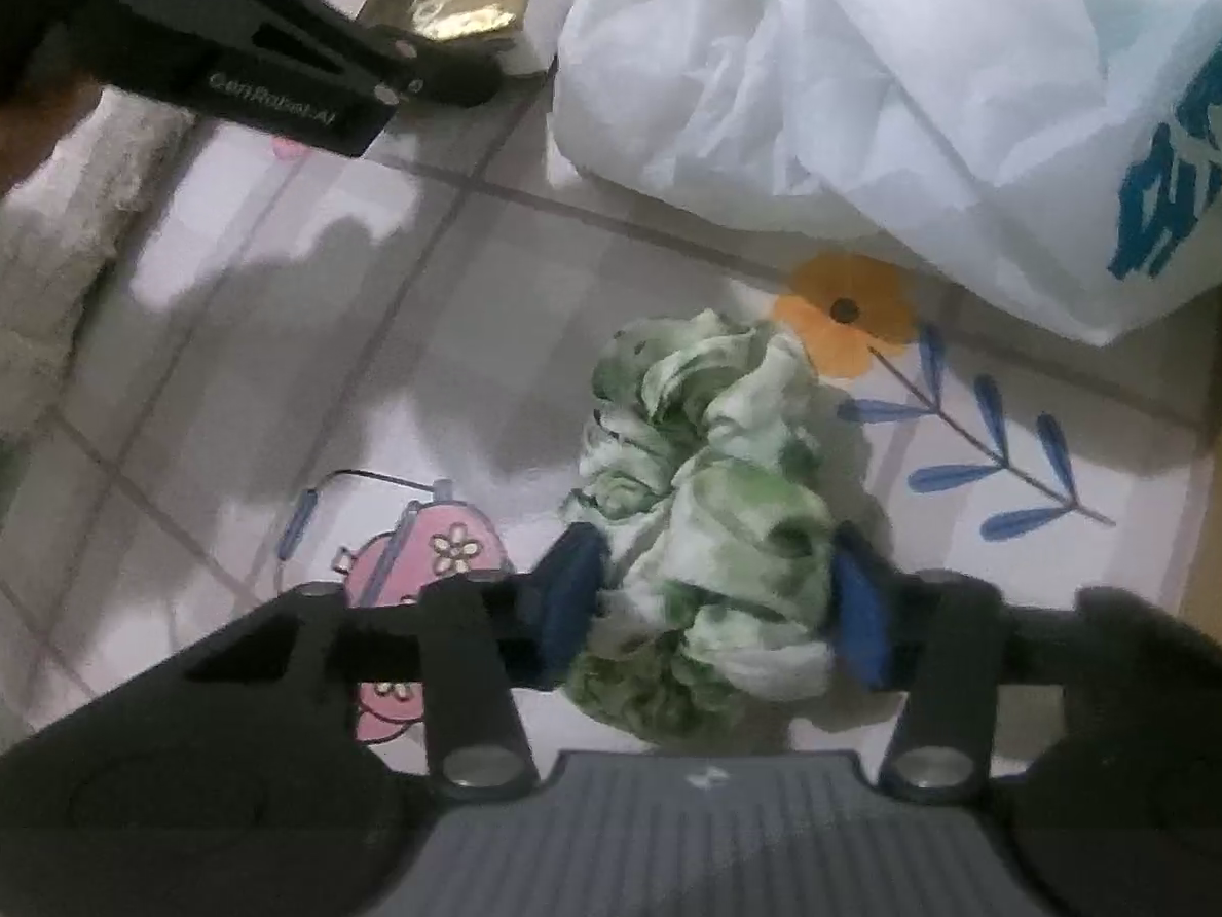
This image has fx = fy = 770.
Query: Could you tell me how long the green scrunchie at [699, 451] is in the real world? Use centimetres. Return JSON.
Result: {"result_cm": 7.6}
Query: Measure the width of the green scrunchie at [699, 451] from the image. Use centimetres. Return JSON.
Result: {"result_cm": 4.1}
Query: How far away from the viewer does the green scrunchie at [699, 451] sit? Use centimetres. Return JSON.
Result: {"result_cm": 13.2}
